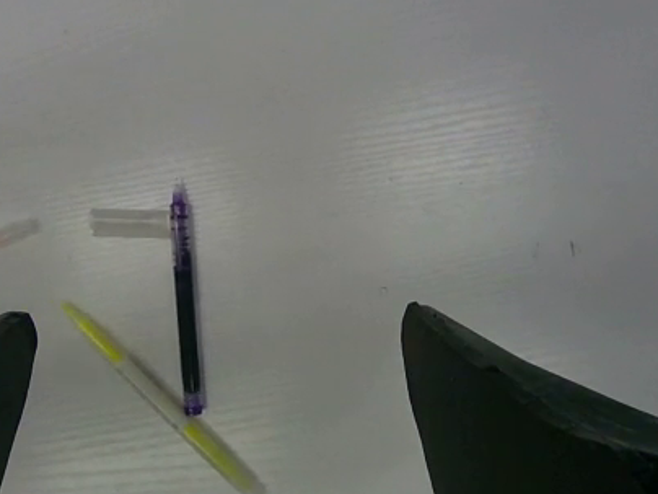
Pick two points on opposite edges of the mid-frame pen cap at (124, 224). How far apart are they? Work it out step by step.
Actual span ≈ 4.4 cm
Opposite edges: (90, 224), (170, 224)
Apparent span = 170 - 90 = 80 px
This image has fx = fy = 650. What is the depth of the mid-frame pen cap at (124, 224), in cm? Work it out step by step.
Depth = focal length * actual span / apparent span = 650 * 4.4 / 80 = 35.8 cm
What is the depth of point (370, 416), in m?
0.322
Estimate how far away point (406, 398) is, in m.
0.319
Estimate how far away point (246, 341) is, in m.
0.332
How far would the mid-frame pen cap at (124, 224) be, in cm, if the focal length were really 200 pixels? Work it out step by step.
Depth = focal length * actual span / apparent span = 200 * 4.4 / 80 = 11.0 cm
